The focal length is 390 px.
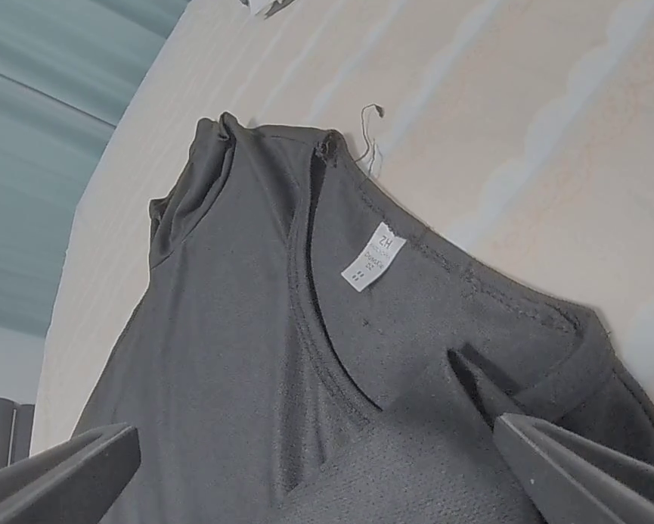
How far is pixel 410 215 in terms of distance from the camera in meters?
0.17

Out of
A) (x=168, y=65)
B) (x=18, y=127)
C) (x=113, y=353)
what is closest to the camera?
(x=113, y=353)

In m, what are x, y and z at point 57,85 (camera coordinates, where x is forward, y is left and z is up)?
(1.266, 1.085, 0.697)

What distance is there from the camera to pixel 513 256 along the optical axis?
13.5cm

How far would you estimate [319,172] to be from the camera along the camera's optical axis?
22.7 centimetres

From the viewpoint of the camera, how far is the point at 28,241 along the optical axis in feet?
5.60

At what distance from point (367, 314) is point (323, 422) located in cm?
5.2

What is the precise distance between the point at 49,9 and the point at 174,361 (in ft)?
5.10

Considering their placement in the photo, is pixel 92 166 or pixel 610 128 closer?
pixel 610 128

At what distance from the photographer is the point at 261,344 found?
22.0 centimetres

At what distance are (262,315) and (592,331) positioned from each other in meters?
0.17

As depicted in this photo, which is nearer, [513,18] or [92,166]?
[513,18]

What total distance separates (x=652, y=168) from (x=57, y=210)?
6.938ft

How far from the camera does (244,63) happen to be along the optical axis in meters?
0.40

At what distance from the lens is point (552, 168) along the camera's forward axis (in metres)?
0.13

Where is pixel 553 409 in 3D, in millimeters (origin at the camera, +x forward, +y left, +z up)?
(104, -67, -44)

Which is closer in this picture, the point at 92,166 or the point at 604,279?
the point at 604,279

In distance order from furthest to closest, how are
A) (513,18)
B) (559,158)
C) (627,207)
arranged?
1. (513,18)
2. (559,158)
3. (627,207)

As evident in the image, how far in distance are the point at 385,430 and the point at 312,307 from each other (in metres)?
0.08

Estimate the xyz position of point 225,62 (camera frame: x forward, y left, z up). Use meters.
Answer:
(0.454, 0.129, 0.255)

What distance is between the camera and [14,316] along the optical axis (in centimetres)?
203.0

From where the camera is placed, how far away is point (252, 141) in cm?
28.2

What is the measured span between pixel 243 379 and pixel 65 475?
16.5cm
